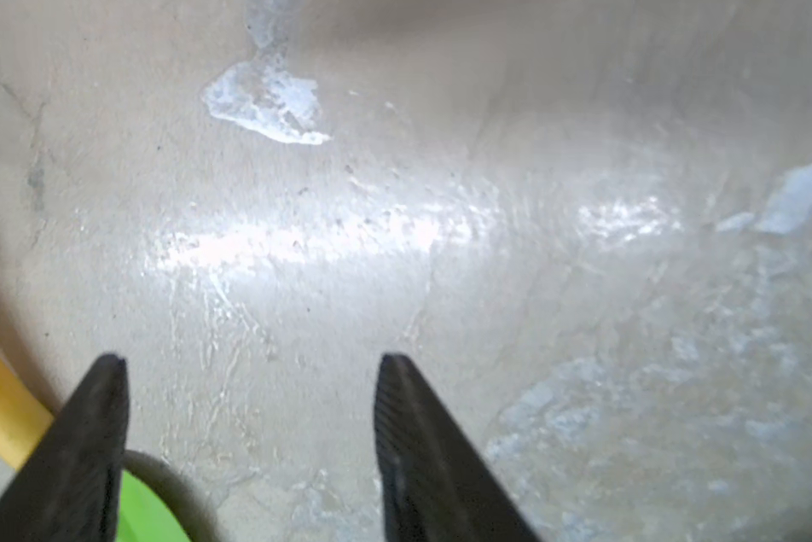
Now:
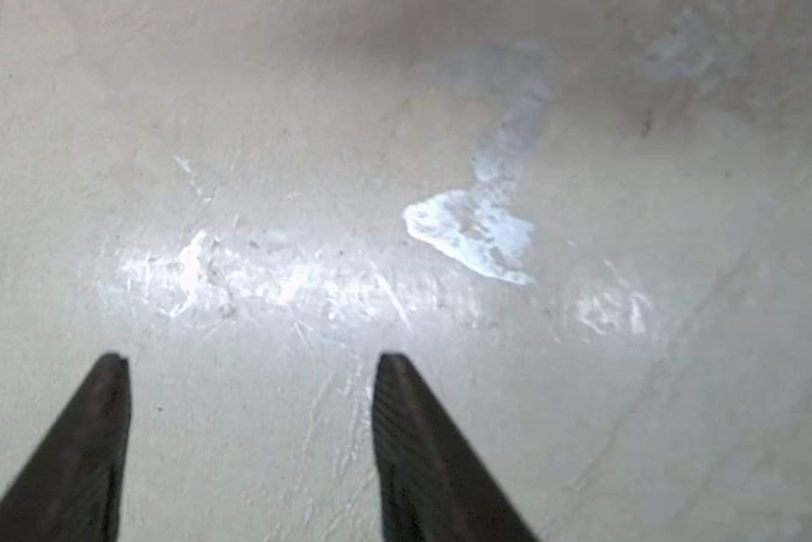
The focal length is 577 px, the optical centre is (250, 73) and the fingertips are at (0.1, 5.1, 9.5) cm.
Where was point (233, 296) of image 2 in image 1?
[81, 212]
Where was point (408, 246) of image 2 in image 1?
[214, 127]
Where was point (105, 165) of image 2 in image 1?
out of view
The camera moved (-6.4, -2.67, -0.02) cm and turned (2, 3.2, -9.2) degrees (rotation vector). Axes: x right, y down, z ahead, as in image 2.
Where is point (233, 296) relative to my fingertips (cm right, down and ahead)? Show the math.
Same point in image 1: (81, 212)
Lens distortion: small
With the camera's turn undone = (81, 212) rotated by (-2, -3.2, 9.2) degrees = (22, 204)
Disparity in x = 22 - 233 = -211 px
Pixels from centre = 22 - 250 = -228 px
Depth = (focal length × move right - pixels from centre × move ahead) / disparity = (577 × (-6.4) - (-228) × (-0.02)) / (-211) = (-3692.8 - 4.56) / (-211) = -3697.36 / (-211) = 17.5 cm
Right of the camera ≈ -0.5 cm
Down from the camera ≈ 6.3 cm
Offset = (right, down, depth) - fingertips = (-0.5, 6.3, 17.5) - (0.1, 5.1, 9.5) = (-0.6, 1.2, 8.0) cm
Between the fingers? no
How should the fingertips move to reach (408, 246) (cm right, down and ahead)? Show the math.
Same point in image 1: (214, 127)
Lens distortion: small
With the camera's turn undone = (214, 127) rotated by (-2, -3.2, 9.2) degrees = (172, 139)
Disparity in x = 172 - 408 = -236 px
Pixels from centre = 172 - 250 = -78 px
Depth = (focal length × move right - pixels from centre × move ahead) / disparity = (577 × (-6.4) - (-78) × (-0.02)) / (-236) = (-3692.8 - 1.56) / (-236) = -3694.36 / (-236) = 15.7 cm
Right of the camera ≈ 4.3 cm
Down from the camera ≈ 4.4 cm
Offset = (right, down, depth) - fingertips = (4.3, 4.4, 15.7) - (0.1, 5.1, 9.5) = (4.2, -0.7, 6.2) cm
Between the fingers? no
